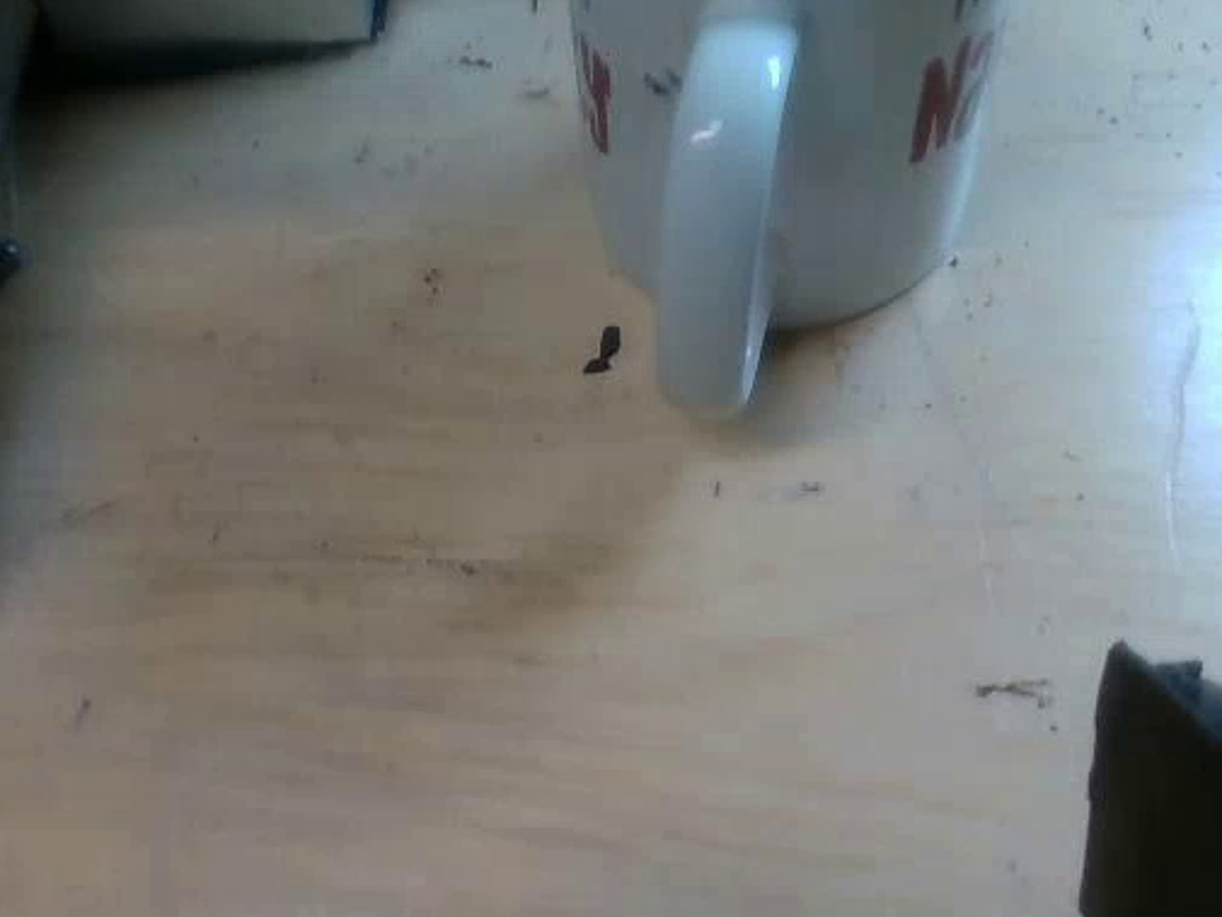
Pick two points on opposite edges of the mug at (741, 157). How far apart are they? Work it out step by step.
Actual size ≈ 7.3 cm
Endpoints: (589, 157), (973, 157)
Size in pixels = 973 - 589 = 384 px
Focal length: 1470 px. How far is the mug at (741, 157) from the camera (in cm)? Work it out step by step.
Depth = focal length · actual size / size in pixels = 1470 · 7.3 / 384 = 27.9 cm
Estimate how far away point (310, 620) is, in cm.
27.7
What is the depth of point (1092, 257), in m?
0.304
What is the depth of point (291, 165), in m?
0.344
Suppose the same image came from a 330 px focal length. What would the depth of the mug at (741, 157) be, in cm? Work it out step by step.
Depth = focal length · actual size / size in pixels = 330 · 7.3 / 384 = 6.3 cm
